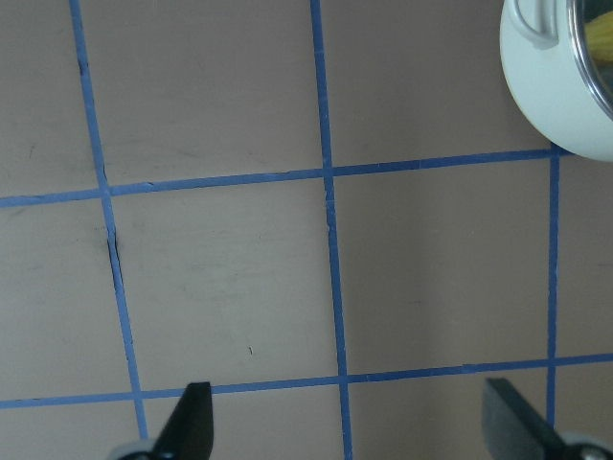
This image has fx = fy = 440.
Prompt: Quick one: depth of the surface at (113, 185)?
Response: 47.4 centimeters.

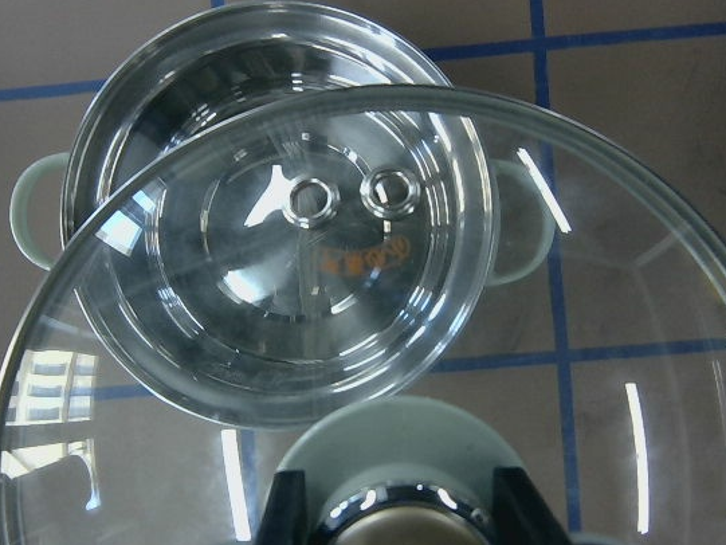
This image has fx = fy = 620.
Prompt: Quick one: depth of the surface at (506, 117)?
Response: 19.4 centimeters.

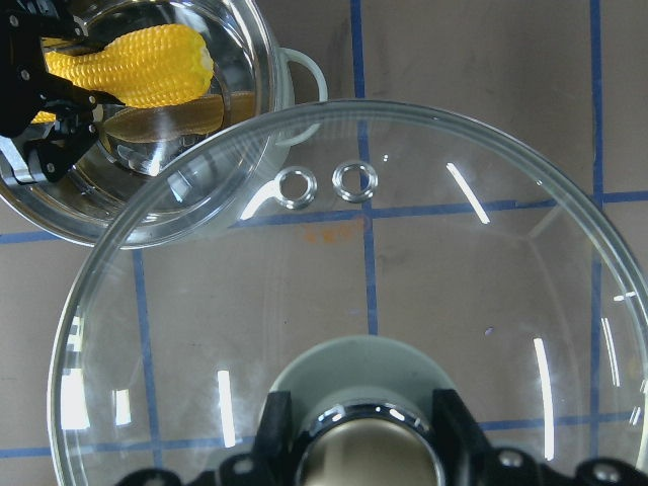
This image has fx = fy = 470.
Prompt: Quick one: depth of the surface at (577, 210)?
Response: 19.7 centimeters.

